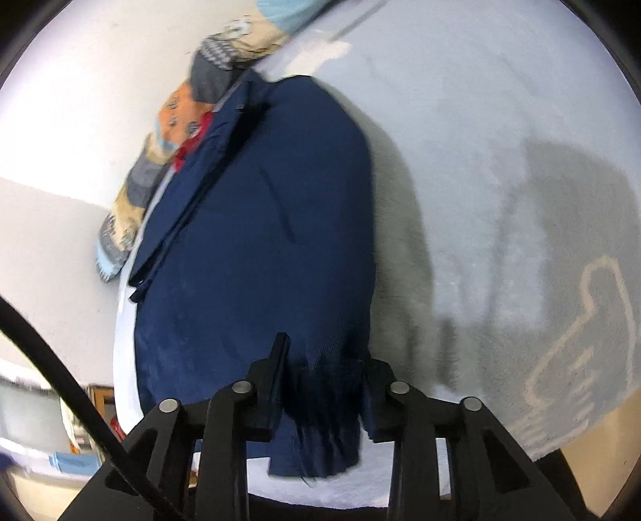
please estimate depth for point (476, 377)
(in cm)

Roughly 8.5cm.

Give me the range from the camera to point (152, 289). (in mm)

Roughly 399mm.

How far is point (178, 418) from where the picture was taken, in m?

Roughly 0.061m.

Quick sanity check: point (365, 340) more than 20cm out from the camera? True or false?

False.

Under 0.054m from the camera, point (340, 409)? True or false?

False.

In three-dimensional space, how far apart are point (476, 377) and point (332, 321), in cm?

Roughly 7.1cm.

